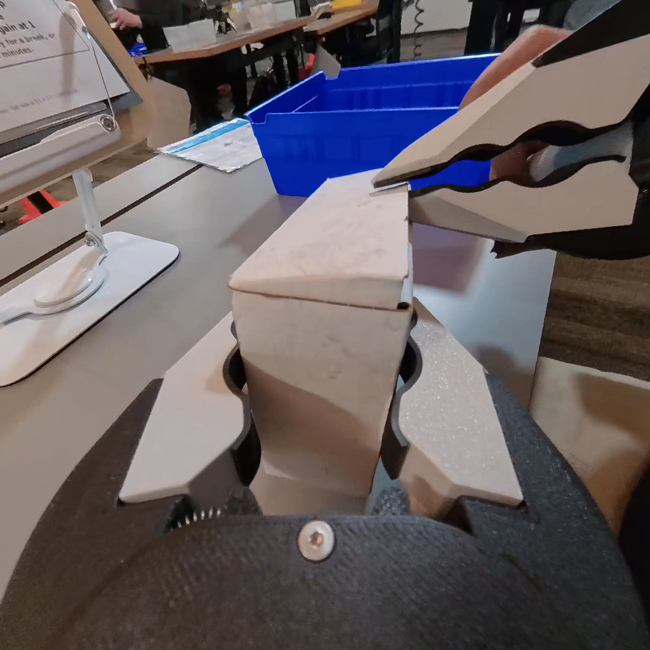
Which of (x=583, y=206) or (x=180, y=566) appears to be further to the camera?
(x=583, y=206)

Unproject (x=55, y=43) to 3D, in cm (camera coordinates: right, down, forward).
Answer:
(-21.5, -22.3, 24.6)

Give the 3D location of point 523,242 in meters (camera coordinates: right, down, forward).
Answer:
(0.083, -0.034, 0.127)

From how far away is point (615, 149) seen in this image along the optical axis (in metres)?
0.13

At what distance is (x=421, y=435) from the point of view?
0.07 meters

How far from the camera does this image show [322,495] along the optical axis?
6.75 inches

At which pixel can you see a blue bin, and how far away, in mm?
[351,132], 336 mm

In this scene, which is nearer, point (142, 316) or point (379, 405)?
point (379, 405)

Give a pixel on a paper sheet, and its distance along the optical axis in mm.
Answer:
(216, 145), 657 mm

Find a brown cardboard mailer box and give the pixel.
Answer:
(324, 349)

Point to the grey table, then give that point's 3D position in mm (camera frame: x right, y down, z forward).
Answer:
(138, 365), at (-163, 36, 260)

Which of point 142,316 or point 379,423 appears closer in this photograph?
point 379,423

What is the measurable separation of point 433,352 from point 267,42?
3.06 m

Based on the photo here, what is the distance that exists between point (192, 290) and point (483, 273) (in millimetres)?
292

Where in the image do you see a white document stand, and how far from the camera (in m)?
[58,276], 0.368 m

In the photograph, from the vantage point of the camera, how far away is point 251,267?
89 mm

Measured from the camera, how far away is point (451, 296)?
26.5cm

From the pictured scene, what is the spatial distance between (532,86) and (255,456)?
0.16 meters

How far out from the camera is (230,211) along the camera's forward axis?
0.44 m

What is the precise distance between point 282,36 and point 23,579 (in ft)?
10.46

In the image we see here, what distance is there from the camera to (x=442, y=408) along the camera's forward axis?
3.12 inches

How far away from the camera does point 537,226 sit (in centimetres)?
12.5
